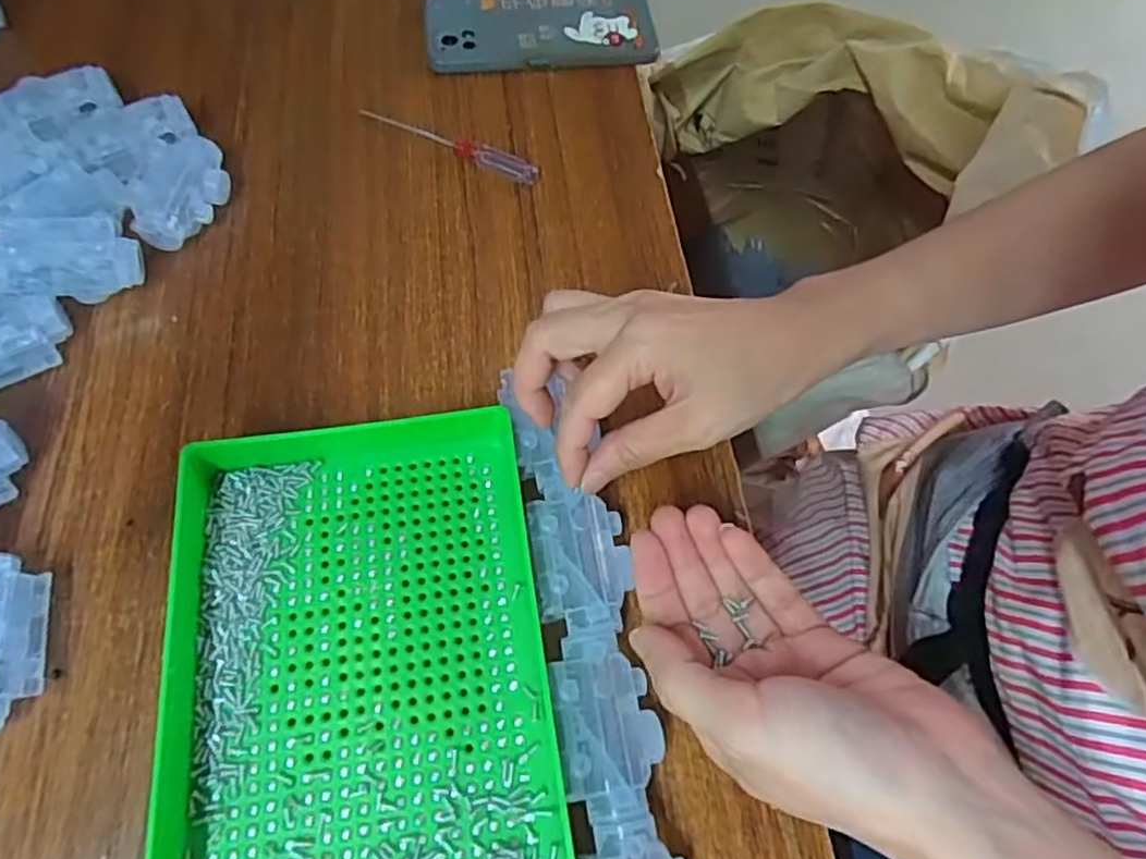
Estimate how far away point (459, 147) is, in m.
0.460
